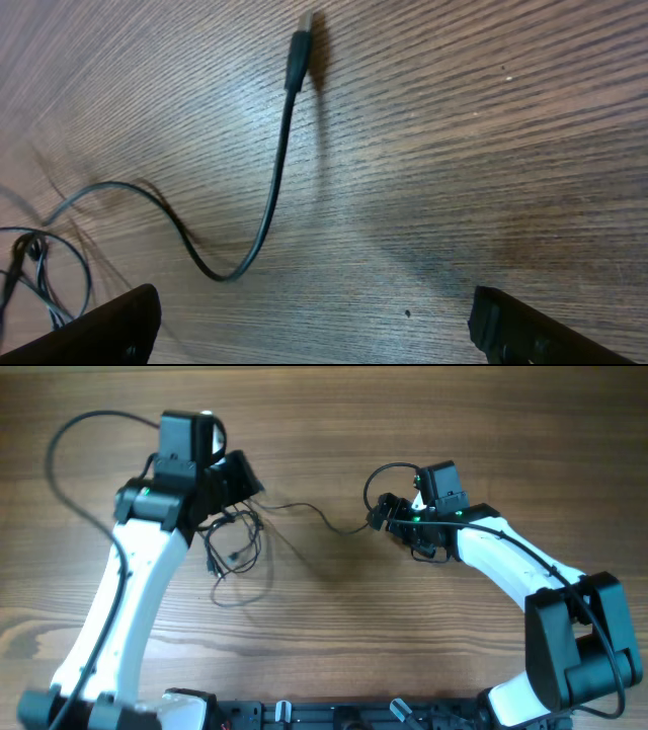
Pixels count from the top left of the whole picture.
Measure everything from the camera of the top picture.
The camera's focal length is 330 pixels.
Give an estimate of the distance between pixel (626,161) and the small plug at (299,46). Measure in m. 0.105
Need depth of the small plug at (299,46) from the camera. Measure in m. 0.121
Which is closer to the camera if you compare pixel (185,308) and pixel (207,151)? pixel (207,151)
How much further away from here is pixel (76,204) than pixel (447,339) (m)? 0.132
I need to know: is pixel (626,161) nearer the camera than pixel (280,39) is? Yes or no? yes
